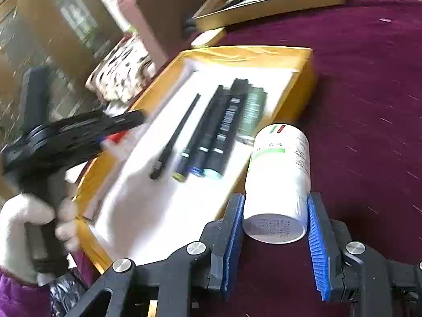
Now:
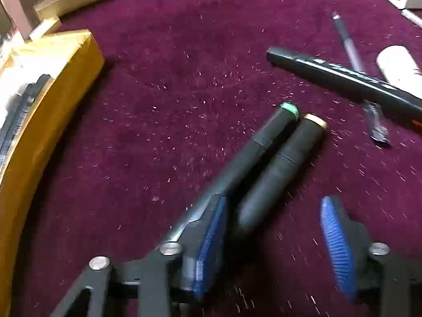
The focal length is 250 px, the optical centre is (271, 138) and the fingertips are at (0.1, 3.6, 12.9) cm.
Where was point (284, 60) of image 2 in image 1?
out of view
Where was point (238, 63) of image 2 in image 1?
out of view
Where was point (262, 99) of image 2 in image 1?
out of view
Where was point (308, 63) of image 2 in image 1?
out of view
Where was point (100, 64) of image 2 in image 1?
[316, 78]
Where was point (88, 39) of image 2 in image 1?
[309, 53]
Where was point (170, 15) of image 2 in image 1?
[360, 41]
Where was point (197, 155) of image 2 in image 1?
out of view
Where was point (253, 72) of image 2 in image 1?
out of view
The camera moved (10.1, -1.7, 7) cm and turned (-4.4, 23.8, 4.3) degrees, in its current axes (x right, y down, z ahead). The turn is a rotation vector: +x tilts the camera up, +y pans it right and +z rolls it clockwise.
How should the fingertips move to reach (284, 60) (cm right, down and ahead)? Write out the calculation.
In image 1: out of view, so can't triangulate
Depth by eye ≈ 19.3 cm
Right of the camera ≈ 1.0 cm
Down from the camera ≈ -6.2 cm
Offset = (right, down, depth) − fingertips = (1.0, -6.2, 19.3) − (0.1, 3.6, 12.9) = (0.9, -9.8, 6.4) cm
Between the fingers? no
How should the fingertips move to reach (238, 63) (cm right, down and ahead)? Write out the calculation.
In image 1: out of view, so can't triangulate
Depth by eye ≈ 20.8 cm
Right of the camera ≈ -2.9 cm
Down from the camera ≈ -6.5 cm
Offset = (right, down, depth) − fingertips = (-2.9, -6.5, 20.8) − (0.1, 3.6, 12.9) = (-3.0, -10.1, 7.9) cm
Between the fingers? no
